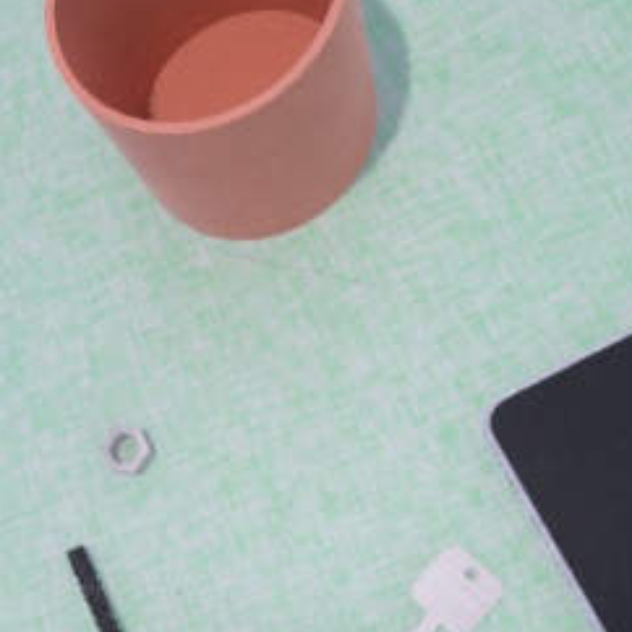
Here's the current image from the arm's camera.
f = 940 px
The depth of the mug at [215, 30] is 36.6 cm.
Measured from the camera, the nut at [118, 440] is 32.8 cm away.
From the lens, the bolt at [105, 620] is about 30.6 cm away.
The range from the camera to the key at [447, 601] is 29.8 cm.
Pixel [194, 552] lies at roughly 31.7 cm from the camera.
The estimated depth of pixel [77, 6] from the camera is 30.0 cm.
